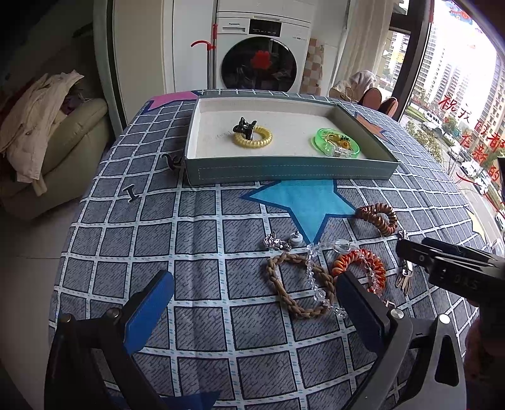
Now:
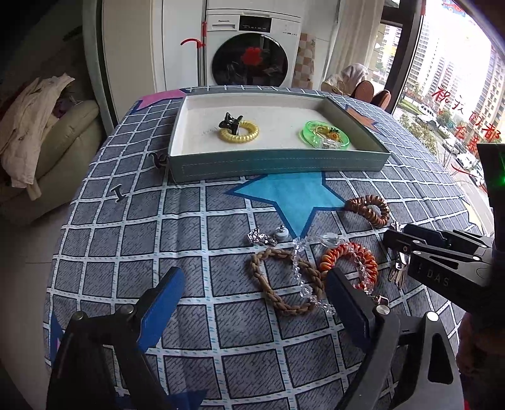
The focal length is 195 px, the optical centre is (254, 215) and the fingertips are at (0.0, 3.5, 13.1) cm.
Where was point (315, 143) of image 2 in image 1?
[327, 150]
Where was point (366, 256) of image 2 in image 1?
[375, 262]
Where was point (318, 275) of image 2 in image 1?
[331, 280]
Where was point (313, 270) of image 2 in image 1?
[326, 275]
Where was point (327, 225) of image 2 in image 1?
[339, 231]
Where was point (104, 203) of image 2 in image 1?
[116, 203]
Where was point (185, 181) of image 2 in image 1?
[200, 184]
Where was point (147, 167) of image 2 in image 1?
[161, 169]
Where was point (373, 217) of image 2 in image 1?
[382, 224]
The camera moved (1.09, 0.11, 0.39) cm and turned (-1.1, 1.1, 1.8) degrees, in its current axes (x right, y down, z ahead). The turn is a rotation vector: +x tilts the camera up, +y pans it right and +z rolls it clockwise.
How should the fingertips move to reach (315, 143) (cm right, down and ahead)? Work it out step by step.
In image 1: (327, 150)
Lens distortion: small
Corrected for the turn = (327, 150) rotated by (1.1, -1.1, -1.8) degrees = (321, 144)
Disparity in x = 321 − 315 = 6 px, too small to triangulate
Depth ≈ 25.5 cm
Right of the camera ≈ 8.7 cm
Down from the camera ≈ -10.4 cm
Offset = (right, down, depth) − fingertips = (8.7, -10.4, 25.5) − (0.0, 3.5, 13.1) = (8.7, -13.9, 12.4) cm
Between the fingers? no
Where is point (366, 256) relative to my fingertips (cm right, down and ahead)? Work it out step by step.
In image 1: (375, 262)
Lens distortion: too large to triangulate
Depth ≈ 15.3 cm
Right of the camera ≈ 10.1 cm
Down from the camera ≈ 3.7 cm
Offset = (right, down, depth) − fingertips = (10.1, 3.7, 15.3) − (0.0, 3.5, 13.1) = (10.1, 0.2, 2.2) cm
Between the fingers? no
